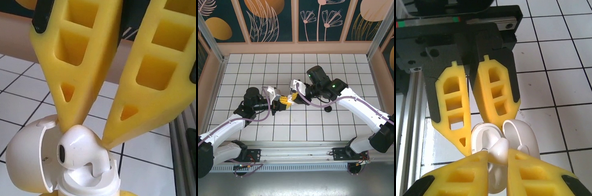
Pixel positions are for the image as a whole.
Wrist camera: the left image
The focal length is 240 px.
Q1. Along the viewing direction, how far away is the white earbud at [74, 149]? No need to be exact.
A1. 3 in.

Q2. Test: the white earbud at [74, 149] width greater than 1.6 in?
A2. No.

